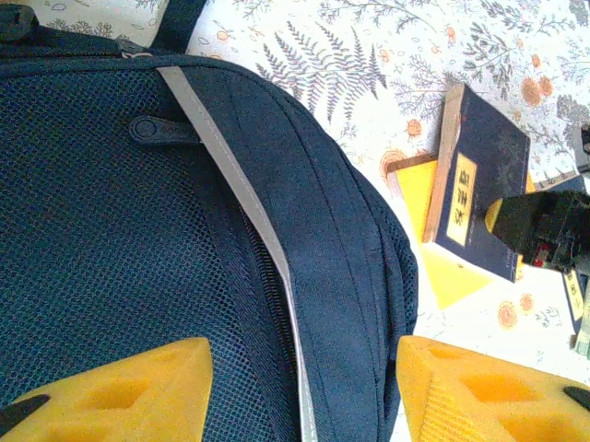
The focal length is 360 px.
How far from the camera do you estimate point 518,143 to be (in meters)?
0.420

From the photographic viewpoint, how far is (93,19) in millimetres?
253

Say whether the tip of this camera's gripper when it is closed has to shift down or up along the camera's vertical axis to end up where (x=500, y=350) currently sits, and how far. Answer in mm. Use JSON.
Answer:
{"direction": "down", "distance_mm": 110}

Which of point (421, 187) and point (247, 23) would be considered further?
point (421, 187)

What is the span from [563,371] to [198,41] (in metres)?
0.554

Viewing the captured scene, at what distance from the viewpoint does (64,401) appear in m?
0.063

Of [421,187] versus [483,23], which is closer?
[421,187]

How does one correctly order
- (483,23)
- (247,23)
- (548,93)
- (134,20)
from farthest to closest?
(548,93), (483,23), (247,23), (134,20)

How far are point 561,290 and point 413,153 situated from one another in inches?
11.38

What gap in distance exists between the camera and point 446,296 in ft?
1.185

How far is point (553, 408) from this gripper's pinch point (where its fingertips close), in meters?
0.054

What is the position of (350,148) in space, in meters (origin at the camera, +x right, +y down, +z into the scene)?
(0.050, -0.069, 0.340)

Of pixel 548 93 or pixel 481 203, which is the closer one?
pixel 481 203

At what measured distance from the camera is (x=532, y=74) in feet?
1.625

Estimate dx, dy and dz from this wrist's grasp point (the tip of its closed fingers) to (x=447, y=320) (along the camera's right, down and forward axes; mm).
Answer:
(153, 68, 275)

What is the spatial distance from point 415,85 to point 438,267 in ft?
0.648

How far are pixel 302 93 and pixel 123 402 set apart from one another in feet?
0.973

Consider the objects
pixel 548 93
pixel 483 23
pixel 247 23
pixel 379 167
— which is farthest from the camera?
pixel 548 93

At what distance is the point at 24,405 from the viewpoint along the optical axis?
0.204ft

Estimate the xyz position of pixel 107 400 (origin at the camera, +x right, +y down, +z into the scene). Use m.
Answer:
(-0.038, 0.036, 0.071)

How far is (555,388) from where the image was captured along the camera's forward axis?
0.210 feet

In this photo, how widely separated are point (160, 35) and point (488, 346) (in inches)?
17.21

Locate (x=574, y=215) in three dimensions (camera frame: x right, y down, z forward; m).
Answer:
(0.217, -0.005, 0.279)

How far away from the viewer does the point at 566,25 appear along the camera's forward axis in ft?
1.813

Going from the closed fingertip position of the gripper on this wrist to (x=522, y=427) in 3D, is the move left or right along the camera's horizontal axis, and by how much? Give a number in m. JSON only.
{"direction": "right", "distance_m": 0.035}

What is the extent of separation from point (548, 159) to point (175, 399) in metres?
0.570

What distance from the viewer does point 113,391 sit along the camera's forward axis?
72mm
